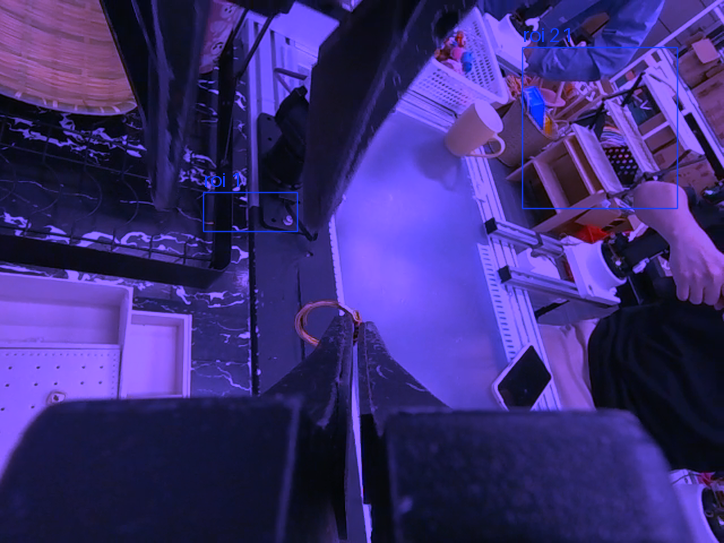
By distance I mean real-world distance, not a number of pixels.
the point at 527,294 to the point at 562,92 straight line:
2.64 m.
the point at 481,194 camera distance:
0.96 m.
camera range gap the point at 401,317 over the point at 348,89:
0.52 m.
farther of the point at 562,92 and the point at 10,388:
The point at 562,92.
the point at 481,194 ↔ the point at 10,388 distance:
0.87 m.
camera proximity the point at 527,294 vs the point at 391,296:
The point at 391,296.
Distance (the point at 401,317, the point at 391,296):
0.03 m.
